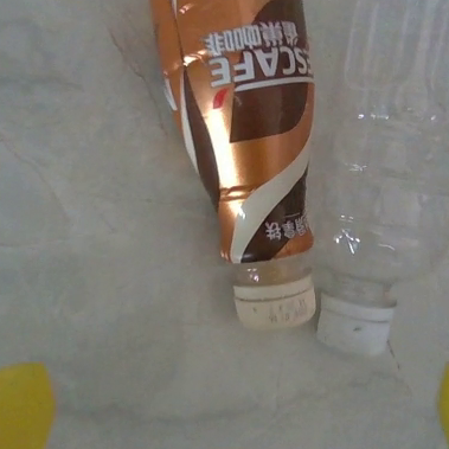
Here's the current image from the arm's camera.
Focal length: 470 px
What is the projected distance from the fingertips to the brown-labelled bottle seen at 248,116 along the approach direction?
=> ~9.0 cm
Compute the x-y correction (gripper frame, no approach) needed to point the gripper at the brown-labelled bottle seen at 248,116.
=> right: 0.2 cm, up: 3.1 cm
